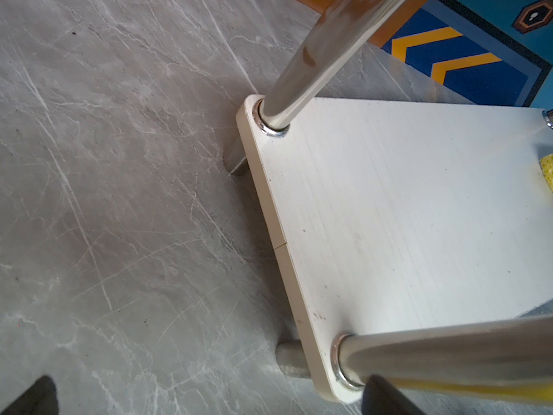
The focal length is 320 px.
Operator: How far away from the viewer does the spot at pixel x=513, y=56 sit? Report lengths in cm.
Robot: approx. 55.6 centimetres
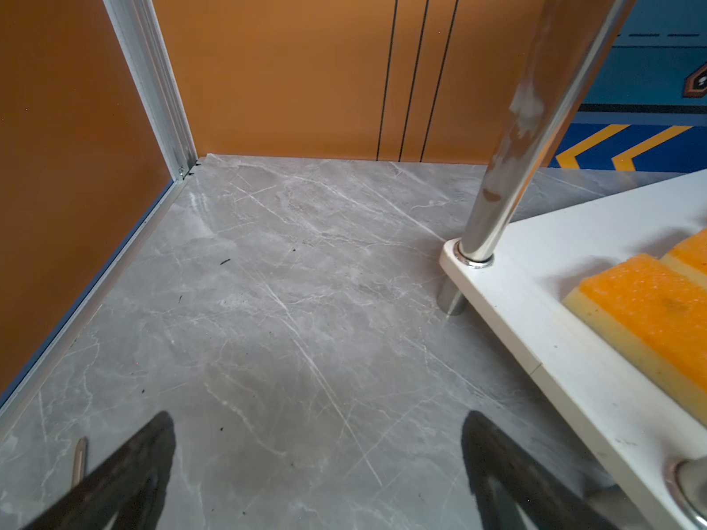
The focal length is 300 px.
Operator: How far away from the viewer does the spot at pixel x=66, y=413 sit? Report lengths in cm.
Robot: approx. 20.3 centimetres
